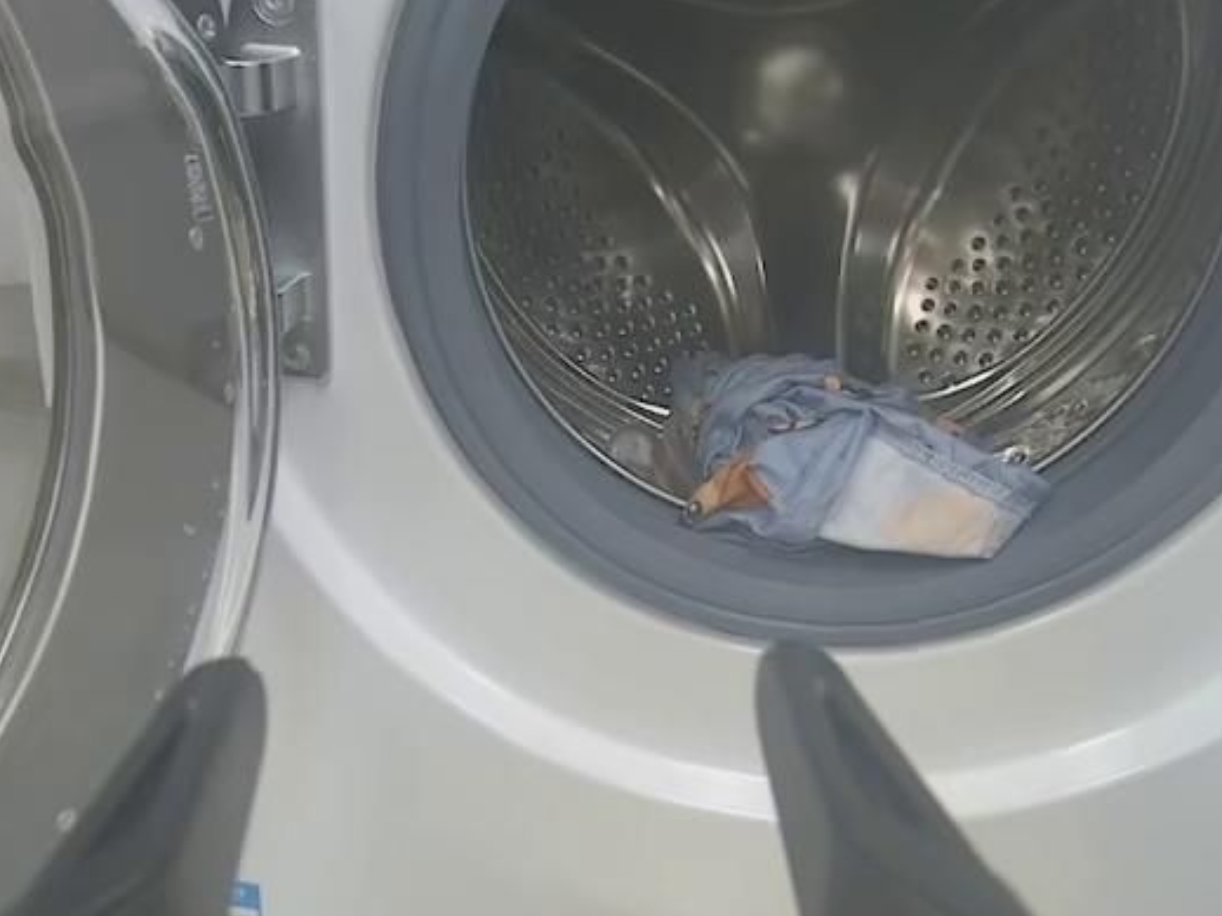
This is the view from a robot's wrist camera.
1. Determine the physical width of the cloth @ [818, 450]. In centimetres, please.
Looks like 6.6 cm.
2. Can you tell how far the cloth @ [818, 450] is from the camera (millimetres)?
Approximately 450 mm.
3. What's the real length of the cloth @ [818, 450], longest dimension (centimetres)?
I make the cloth @ [818, 450] about 14.3 cm.
